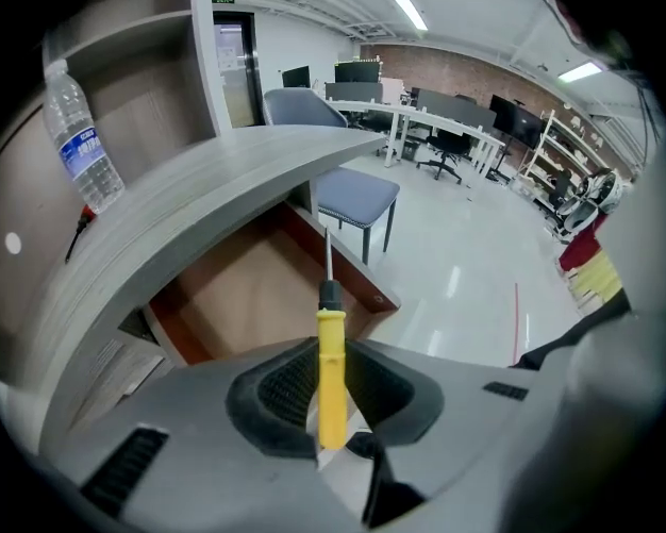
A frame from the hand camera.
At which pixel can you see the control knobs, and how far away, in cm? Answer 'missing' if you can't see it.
missing
Judge whether the surface at (284, 214) lies more than 10 cm away from the camera. Yes or no?
Yes
Is a curved grey tabletop visible? Yes or no?
Yes
Locate a screwdriver with one point. Answer 'missing' if you can't see it.
(329, 326)
From the camera, how far is the open drawer near (236, 303)? Answer 'missing' if you can't see it.
17.6 cm
